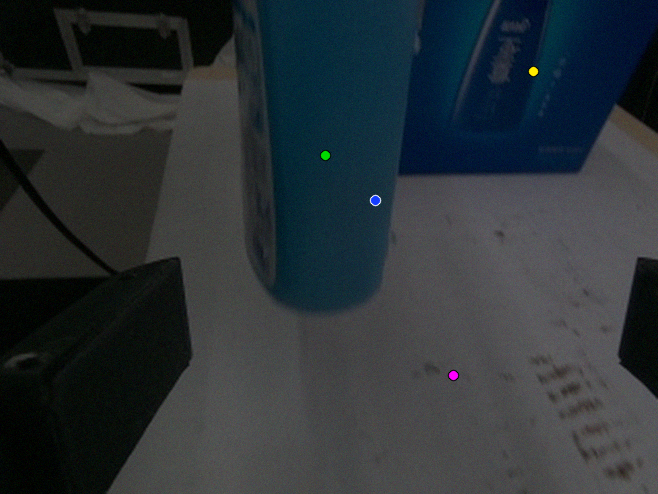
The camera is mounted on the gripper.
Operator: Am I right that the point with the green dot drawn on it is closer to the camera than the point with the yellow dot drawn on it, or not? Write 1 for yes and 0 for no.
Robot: 1
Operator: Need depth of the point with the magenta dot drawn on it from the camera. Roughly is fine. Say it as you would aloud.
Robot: Ten inches
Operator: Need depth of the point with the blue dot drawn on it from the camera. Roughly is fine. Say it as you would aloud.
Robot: Five inches
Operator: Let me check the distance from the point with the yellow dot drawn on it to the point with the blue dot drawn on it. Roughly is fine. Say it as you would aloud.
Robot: Eleven inches
